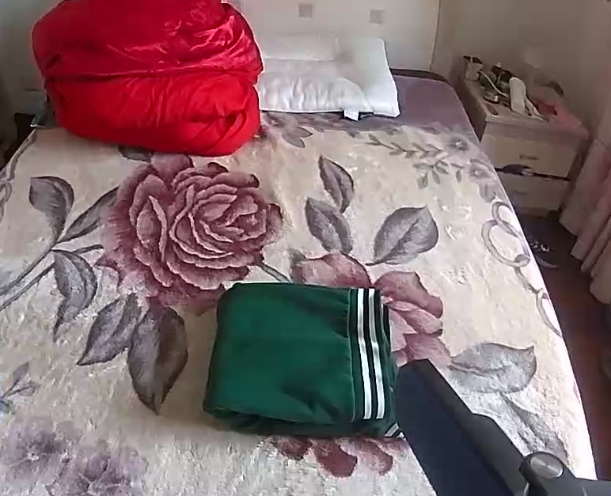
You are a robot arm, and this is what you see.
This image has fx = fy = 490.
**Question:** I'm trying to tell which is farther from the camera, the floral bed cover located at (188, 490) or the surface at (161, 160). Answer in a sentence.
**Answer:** The surface at (161, 160) is deeper.

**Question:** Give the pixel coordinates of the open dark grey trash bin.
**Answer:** I don't see the open dark grey trash bin anywhere in the frame.

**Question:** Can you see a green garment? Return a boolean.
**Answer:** true

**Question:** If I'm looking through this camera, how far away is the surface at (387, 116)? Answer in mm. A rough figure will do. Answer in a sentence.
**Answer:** I'd estimate 1490 millimeters.

